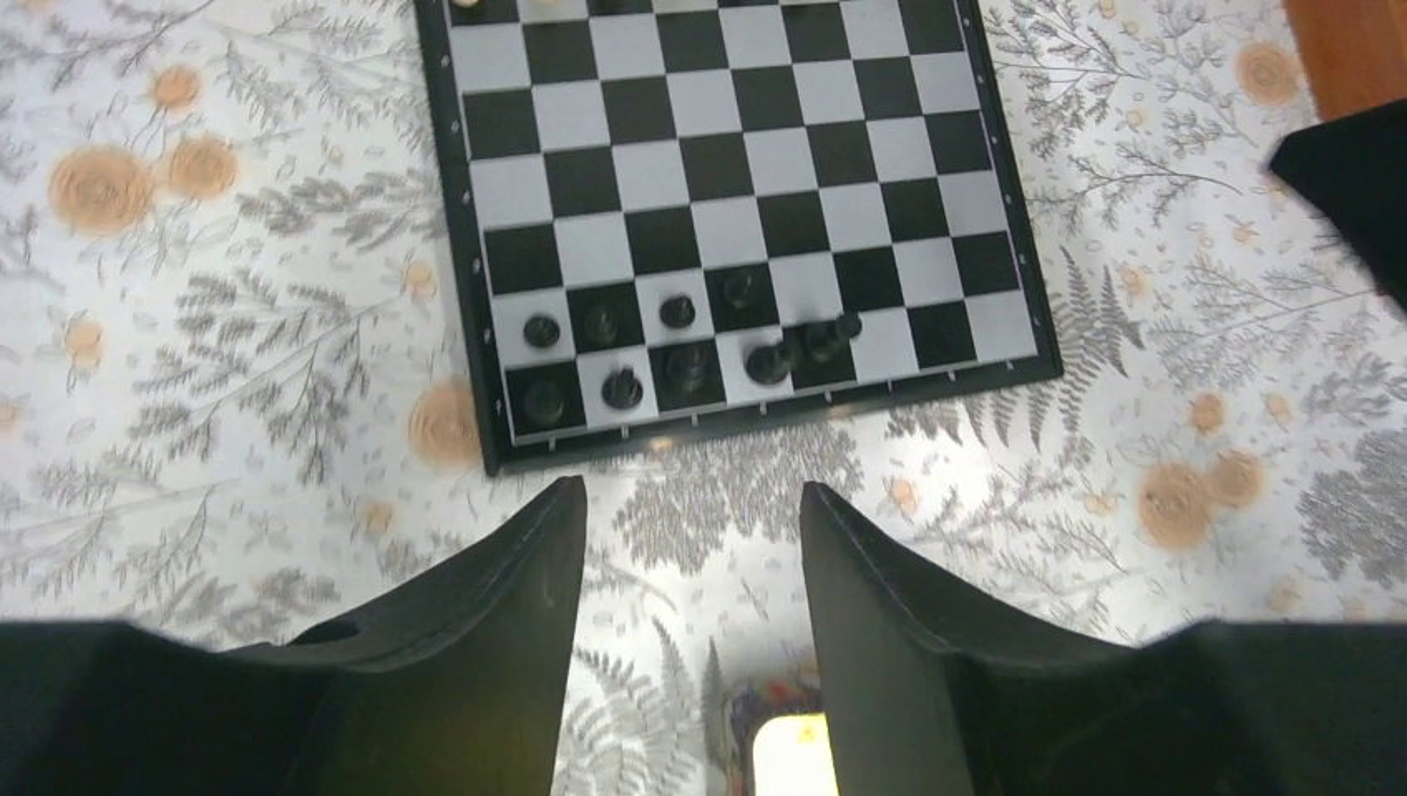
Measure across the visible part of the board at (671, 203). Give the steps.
True size ~ 27.8 cm
Endpoints: (452, 237), (1010, 153)
Size in pixels = sqrt((1010 - 452)**2 + (237 - 153)**2) = 564 px
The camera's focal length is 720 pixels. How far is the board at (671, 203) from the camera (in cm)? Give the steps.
Depth = focal length * true size / size in pixels = 720 * 27.8 / 564 = 35.5 cm
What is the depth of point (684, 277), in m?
0.33
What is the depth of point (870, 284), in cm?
34.2
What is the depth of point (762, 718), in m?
0.28
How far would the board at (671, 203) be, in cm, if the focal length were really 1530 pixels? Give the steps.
Depth = focal length * true size / size in pixels = 1530 * 27.8 / 564 = 75.4 cm
